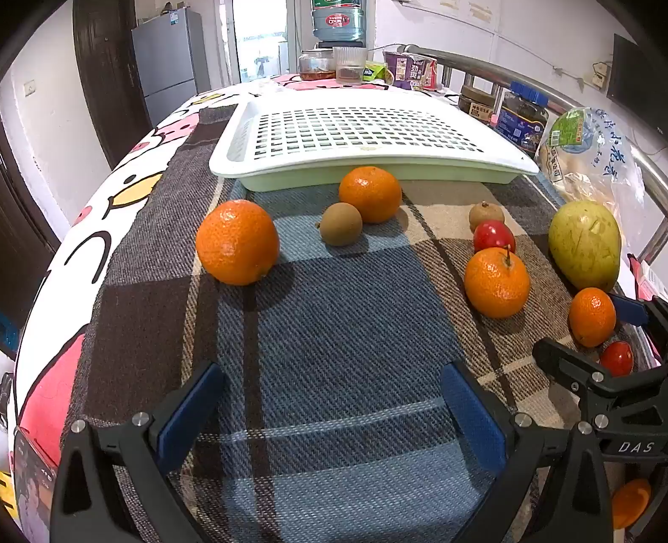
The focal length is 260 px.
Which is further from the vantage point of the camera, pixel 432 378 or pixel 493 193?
pixel 493 193

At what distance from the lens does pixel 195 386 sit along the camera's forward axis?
3.15 inches

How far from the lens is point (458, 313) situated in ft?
0.414

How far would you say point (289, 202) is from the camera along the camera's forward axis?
0.185 m

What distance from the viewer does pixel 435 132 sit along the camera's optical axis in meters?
0.279

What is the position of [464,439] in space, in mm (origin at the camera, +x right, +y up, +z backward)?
(57, -71, -84)

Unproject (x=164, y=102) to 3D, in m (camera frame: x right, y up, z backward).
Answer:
(-1.423, 1.473, -1.520)

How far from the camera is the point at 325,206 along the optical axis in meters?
0.182

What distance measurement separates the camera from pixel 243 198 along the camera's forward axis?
0.190 meters

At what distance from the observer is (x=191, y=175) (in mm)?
223

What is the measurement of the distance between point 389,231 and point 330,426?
12.1 cm

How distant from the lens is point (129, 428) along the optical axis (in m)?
0.049

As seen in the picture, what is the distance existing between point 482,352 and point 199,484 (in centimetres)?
14.6

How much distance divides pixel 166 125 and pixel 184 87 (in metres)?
1.857

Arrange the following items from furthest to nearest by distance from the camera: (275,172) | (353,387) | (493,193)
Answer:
(493,193) > (275,172) > (353,387)

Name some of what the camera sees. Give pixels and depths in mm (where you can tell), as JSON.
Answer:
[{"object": "empty white slotted tray", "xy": [361, 132], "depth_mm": 258}, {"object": "metal rail", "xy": [547, 90]}, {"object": "kiwi", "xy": [341, 223], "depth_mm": 144}]

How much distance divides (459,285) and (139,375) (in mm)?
183

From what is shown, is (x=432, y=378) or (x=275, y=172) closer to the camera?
(x=432, y=378)
